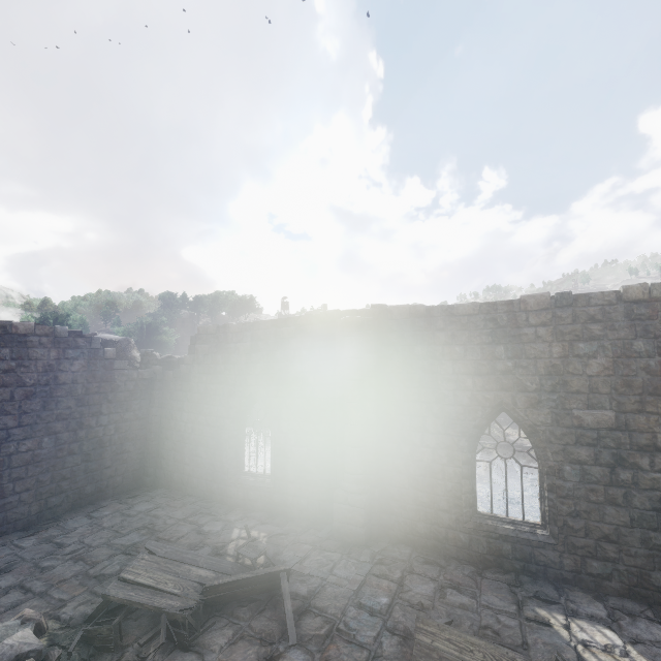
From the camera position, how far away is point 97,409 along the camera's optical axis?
41.4ft

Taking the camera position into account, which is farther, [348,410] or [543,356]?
[348,410]

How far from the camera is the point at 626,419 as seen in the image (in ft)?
24.8

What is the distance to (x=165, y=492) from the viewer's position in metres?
13.5

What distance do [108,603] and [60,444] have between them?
7.07 m

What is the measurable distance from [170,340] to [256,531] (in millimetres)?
62307

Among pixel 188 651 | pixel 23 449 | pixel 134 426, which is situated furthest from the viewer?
pixel 134 426

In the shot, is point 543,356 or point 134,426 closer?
point 543,356

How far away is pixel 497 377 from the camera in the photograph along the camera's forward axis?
8812 millimetres

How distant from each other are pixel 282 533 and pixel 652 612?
8.83 meters

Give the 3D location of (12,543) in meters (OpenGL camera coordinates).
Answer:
(-9.31, -6.25, -9.69)

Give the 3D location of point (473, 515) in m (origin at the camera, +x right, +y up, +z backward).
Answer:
(3.85, -4.99, -8.90)

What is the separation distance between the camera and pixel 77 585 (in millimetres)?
7977

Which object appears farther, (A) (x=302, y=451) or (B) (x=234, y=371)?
(B) (x=234, y=371)

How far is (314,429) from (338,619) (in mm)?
5134

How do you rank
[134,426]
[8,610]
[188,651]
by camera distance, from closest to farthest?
[188,651], [8,610], [134,426]

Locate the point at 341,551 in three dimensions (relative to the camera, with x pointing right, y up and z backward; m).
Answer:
(0.30, -6.10, -9.14)

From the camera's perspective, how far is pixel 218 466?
12.8 metres

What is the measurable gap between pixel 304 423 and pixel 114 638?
257 inches

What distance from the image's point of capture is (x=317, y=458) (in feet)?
36.1

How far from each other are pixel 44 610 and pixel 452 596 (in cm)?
893

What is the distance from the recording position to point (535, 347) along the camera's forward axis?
847cm

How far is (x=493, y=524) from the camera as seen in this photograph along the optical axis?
8555mm
